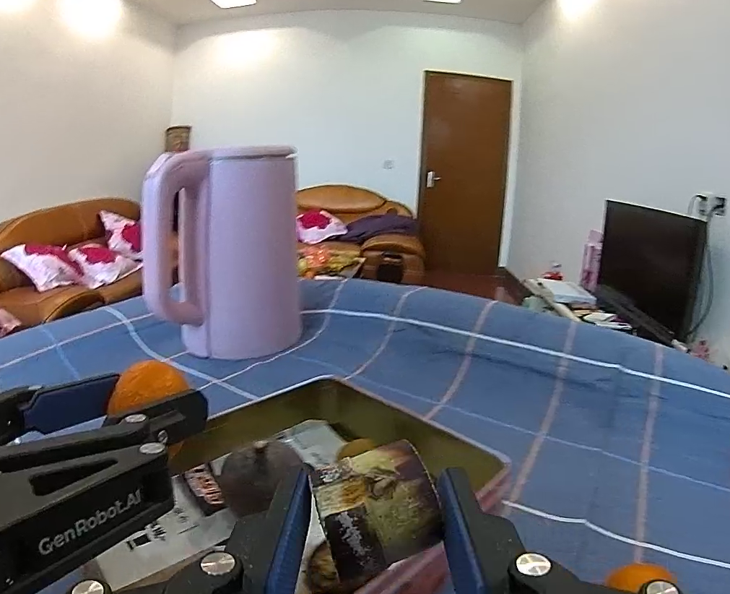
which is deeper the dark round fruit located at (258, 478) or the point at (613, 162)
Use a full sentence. Of the dark round fruit located at (258, 478) and the point at (613, 162), the one with the larger depth is the point at (613, 162).
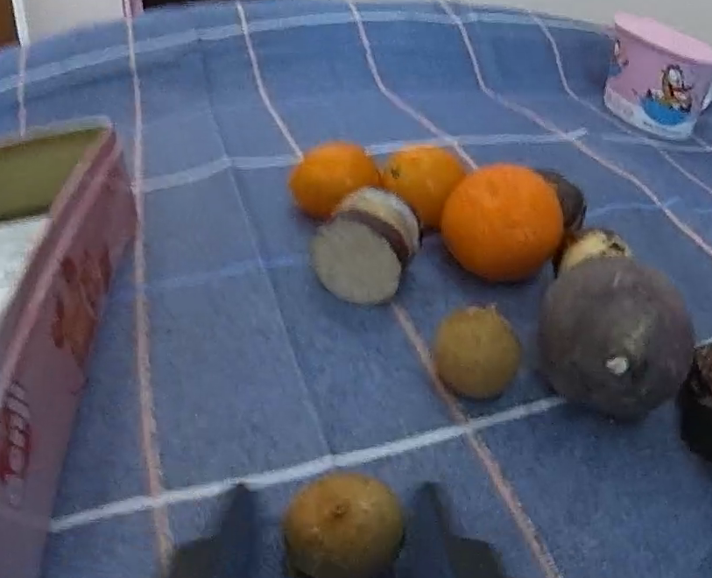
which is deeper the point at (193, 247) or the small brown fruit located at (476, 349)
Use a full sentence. Of the point at (193, 247) and the small brown fruit located at (476, 349), the one with the larger depth is the point at (193, 247).
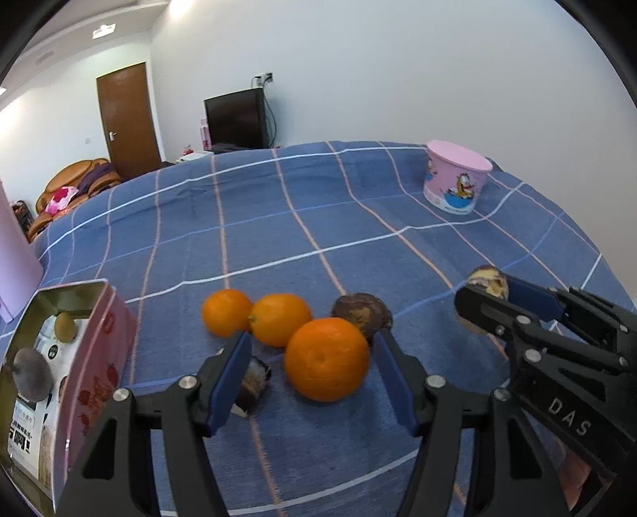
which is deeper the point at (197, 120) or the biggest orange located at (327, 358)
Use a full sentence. Of the point at (197, 120) and the biggest orange located at (327, 358), the one with the larger depth is the point at (197, 120).
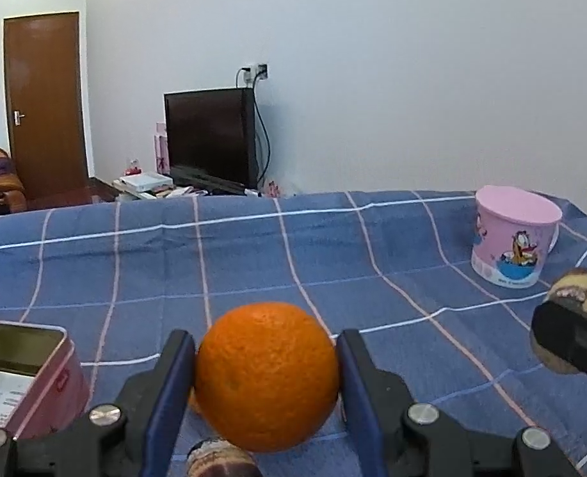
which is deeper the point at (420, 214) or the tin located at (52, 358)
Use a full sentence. Of the point at (420, 214) and the tin located at (52, 358), the one with the larger depth is the point at (420, 214).
